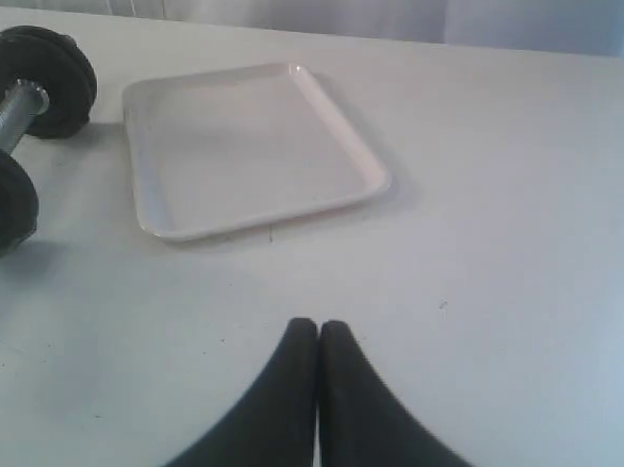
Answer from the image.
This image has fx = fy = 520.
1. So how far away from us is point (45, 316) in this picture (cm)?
31.6cm
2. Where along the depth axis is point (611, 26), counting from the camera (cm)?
66.7cm
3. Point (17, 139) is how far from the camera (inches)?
15.1in
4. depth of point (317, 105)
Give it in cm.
50.0cm
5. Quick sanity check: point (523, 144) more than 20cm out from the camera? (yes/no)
yes
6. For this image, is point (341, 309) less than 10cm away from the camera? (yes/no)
no
